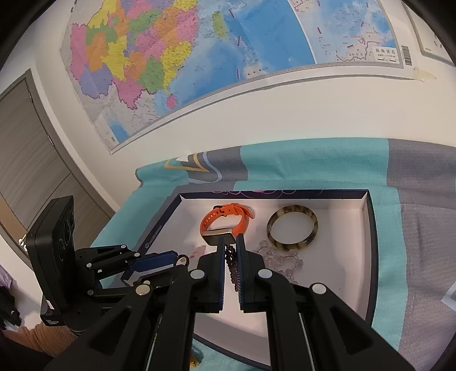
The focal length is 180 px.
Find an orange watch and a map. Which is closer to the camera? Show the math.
Orange watch: pixel (211, 236), depth ≈ 21.3 cm
Map: pixel (138, 61), depth ≈ 24.9 cm
Comparison: 21.3 < 24.9
Closer: orange watch
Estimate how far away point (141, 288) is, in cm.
6.4
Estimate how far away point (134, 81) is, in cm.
29.6
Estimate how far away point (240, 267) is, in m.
0.086
